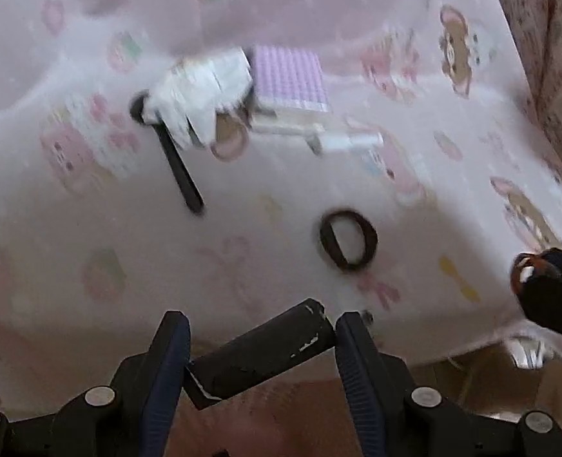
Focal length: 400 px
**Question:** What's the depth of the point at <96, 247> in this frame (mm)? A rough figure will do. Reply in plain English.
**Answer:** From where the picture was taken, the point at <96, 247> is about 188mm away.

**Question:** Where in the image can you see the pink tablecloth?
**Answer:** <56, 278>

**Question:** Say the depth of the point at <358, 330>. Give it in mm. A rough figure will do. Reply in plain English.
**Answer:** Along the camera's viewing axis, the point at <358, 330> is 107mm out.

